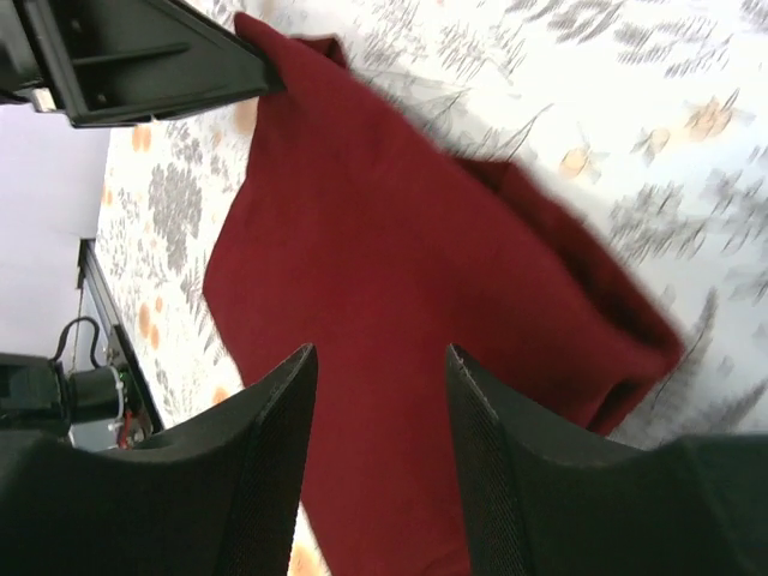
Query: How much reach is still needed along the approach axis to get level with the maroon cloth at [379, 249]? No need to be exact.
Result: 3 in
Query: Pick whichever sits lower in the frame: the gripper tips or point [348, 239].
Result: the gripper tips
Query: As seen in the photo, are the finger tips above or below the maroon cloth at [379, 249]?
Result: below
